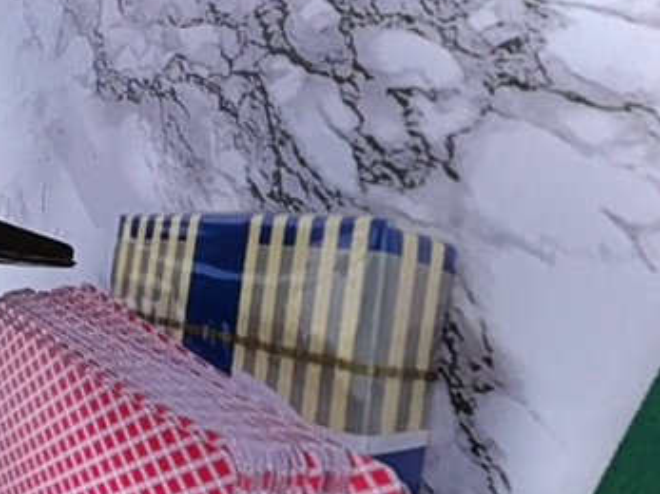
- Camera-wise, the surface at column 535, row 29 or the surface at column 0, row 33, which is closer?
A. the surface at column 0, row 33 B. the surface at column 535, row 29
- B.
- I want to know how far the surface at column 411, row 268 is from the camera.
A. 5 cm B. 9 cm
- B.
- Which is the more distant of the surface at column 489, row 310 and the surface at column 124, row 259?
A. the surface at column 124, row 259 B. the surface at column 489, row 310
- A.
